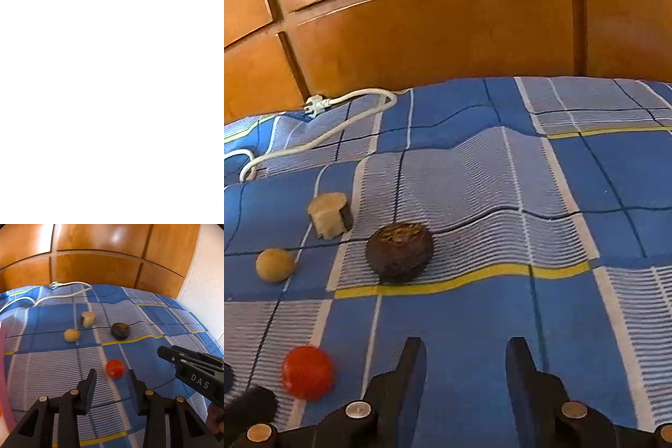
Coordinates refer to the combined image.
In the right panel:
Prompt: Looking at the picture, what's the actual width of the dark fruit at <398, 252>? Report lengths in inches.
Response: About 1.7 in.

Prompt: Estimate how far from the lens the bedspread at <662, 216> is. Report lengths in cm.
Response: About 20.7 cm.

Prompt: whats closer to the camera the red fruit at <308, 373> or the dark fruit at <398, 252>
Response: The red fruit.

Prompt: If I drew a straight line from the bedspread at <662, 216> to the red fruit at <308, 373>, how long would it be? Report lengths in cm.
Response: About 24.4 cm.

